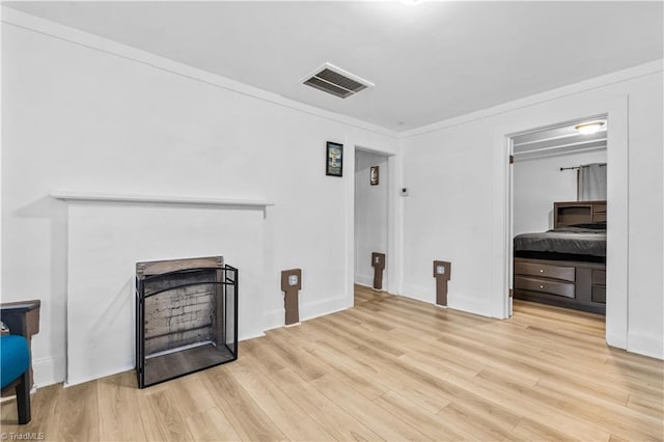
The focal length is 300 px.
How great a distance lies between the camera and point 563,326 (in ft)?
10.2

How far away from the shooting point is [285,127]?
312 cm

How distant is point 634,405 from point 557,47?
7.84 feet

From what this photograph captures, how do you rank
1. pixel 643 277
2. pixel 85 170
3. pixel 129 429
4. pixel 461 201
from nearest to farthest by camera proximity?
pixel 129 429 → pixel 85 170 → pixel 643 277 → pixel 461 201

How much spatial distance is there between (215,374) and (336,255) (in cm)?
183

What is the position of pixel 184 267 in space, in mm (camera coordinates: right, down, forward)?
(-1169, 365, 2383)

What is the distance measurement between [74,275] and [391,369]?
224cm

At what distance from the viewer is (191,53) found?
7.54 ft

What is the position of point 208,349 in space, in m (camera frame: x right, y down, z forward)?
(-1.03, 1.06, 2.50)

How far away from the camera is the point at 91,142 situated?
2.10 metres

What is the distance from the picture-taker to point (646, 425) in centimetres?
160

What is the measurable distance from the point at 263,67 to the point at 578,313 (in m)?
4.29

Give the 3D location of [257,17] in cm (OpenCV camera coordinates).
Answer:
(-47, -128, 189)

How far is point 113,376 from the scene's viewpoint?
2.06 m

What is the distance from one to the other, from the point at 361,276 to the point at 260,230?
2.56m

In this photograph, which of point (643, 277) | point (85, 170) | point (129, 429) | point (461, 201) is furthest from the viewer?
point (461, 201)

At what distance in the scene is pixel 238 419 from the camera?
164 centimetres

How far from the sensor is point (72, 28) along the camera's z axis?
2.01m

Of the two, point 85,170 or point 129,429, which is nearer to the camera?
point 129,429

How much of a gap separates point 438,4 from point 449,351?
8.17ft

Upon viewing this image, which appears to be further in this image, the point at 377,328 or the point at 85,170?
the point at 377,328

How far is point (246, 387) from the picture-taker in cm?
195
